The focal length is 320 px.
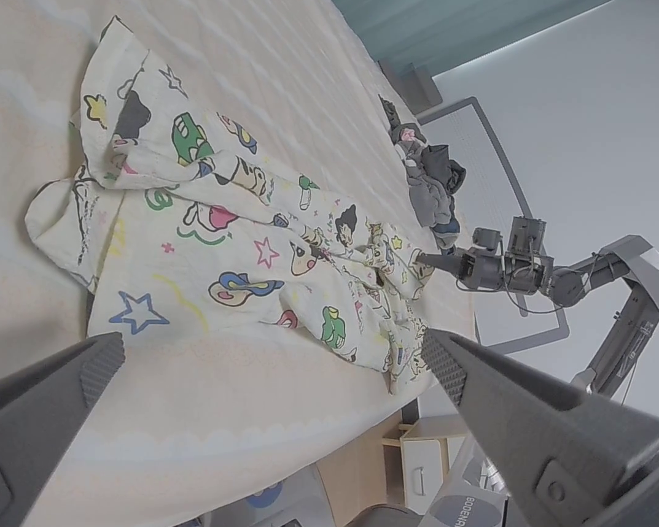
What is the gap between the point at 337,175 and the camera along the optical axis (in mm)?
480

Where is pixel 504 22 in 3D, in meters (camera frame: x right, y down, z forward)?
(1.211, -1.438, 1.561)

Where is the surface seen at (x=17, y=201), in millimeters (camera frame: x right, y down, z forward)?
(-141, -20, 101)

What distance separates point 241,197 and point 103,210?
96 millimetres

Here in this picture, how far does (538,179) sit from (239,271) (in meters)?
1.891

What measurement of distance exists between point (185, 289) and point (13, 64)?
163 millimetres

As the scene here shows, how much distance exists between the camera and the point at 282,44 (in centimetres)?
43.2

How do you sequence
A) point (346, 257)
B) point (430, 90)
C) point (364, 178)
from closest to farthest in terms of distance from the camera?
point (346, 257)
point (364, 178)
point (430, 90)

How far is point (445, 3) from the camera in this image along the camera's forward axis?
55.18 inches

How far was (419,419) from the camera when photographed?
5.544 feet

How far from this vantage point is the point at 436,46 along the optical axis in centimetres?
172.6

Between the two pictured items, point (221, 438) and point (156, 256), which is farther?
point (221, 438)

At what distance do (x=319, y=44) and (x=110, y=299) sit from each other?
723mm

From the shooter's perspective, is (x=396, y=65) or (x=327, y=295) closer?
(x=327, y=295)

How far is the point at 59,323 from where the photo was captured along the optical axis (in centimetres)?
11.5

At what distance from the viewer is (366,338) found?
1.231ft

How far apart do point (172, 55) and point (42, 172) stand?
168 mm

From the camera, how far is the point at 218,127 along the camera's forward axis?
22.3cm

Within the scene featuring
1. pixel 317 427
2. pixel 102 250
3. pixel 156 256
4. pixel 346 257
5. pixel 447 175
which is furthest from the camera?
pixel 447 175

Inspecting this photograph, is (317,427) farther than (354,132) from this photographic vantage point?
No

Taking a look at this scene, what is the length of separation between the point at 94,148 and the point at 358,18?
1.872 metres

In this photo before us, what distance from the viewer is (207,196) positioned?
0.191 m

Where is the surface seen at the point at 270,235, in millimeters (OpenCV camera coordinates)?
(-47, -21, 253)
